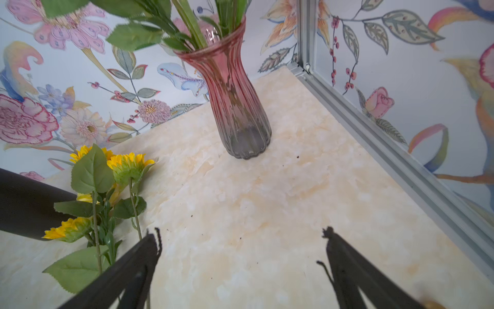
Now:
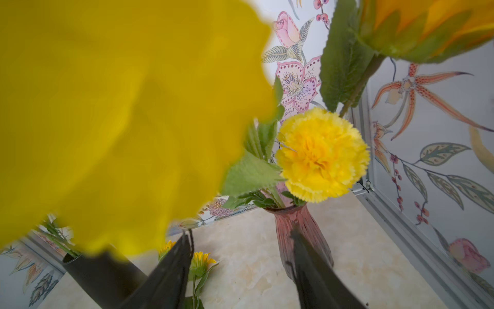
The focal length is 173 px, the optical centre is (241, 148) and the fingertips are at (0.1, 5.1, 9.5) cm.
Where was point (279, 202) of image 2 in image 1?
[199, 35]
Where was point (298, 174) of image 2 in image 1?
out of view
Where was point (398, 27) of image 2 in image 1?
out of view
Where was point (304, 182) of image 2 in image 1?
out of view
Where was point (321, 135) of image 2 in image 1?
out of view
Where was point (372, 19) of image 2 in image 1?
out of view
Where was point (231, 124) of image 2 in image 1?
out of view
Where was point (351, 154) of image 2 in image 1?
out of view
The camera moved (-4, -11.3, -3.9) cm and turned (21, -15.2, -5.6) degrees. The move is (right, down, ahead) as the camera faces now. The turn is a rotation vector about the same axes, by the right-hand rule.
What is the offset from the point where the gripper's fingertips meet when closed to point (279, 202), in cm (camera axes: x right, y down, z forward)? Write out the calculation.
Match in image 1: (199, 35)
Lens distortion: small, but non-square pixels can throw off triangulation
Depth ~ 25.4 cm
Right of the camera ~ 5.6 cm
Down from the camera ~ 7.4 cm
From the fingertips = (right, down, depth) - fingertips = (5.6, 7.4, 25.4) - (0.1, 5.1, 9.5) = (5.5, 2.3, 15.9) cm
Is that point where the fingertips would close? no
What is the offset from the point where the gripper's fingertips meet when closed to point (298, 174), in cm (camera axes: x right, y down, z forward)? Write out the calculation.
Match in image 1: out of view, so can't triangulate
Depth ~ 12.9 cm
Right of the camera = (x - centre x) * depth / focal length = (298 - 241) * 12.9 / 173 = 4.3 cm
Down from the camera = (y - centre y) * depth / focal length = (174 - 148) * 12.9 / 173 = 1.9 cm
From the fingertips = (right, down, depth) - fingertips = (4.3, 1.9, 12.9) - (0.1, 5.1, 9.5) = (4.2, -3.2, 3.4) cm
Is that point where the fingertips would close? no
